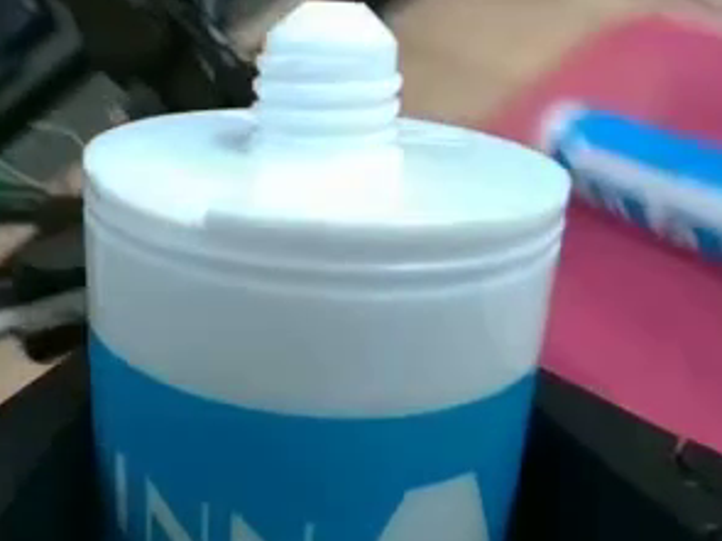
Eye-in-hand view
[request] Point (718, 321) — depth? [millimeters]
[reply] 388 mm.
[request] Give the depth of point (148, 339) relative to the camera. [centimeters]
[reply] 7.1 cm.
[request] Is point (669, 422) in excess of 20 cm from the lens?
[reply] Yes.
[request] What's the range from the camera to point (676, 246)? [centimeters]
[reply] 42.4 cm.
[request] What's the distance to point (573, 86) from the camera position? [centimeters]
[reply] 45.5 cm.
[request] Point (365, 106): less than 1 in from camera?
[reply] No.
